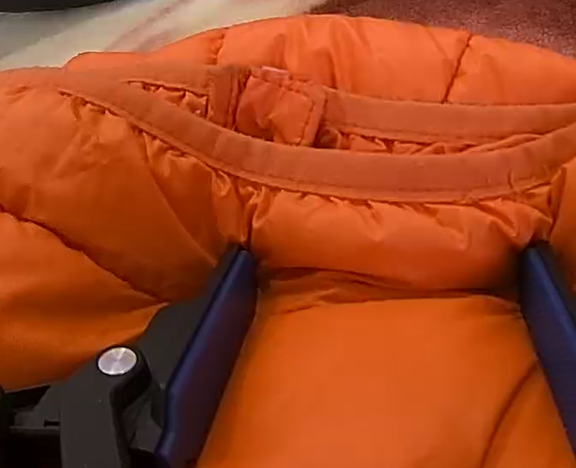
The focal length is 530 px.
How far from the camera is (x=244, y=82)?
123 mm

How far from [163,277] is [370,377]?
0.052 meters

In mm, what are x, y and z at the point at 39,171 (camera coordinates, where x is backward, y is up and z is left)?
(-110, 11, 57)

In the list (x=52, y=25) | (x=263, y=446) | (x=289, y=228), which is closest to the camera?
(x=263, y=446)

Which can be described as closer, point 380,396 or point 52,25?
point 380,396

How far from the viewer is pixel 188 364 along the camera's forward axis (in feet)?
0.282

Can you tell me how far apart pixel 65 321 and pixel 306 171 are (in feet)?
0.202

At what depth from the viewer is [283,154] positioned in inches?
4.45

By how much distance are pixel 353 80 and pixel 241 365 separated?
7.2 cm

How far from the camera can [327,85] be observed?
4.97 inches

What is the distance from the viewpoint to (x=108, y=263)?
0.116m

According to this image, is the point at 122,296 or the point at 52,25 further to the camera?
the point at 52,25

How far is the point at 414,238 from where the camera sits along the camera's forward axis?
0.104 m

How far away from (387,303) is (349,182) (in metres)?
0.027

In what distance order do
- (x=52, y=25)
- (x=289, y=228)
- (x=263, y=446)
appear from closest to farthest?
(x=263, y=446)
(x=289, y=228)
(x=52, y=25)

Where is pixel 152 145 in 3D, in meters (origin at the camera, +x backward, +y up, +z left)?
(-0.115, 0.019, 0.031)

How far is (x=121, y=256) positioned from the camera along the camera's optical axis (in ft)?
0.381

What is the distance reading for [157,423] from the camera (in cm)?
7.6

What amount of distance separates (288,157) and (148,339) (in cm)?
4.8

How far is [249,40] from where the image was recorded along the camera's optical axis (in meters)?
0.138

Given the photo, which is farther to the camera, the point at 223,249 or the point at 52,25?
the point at 52,25

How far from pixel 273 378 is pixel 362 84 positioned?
2.86 inches

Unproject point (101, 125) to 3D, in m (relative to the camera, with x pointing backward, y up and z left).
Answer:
(-0.114, 0.023, 0.043)
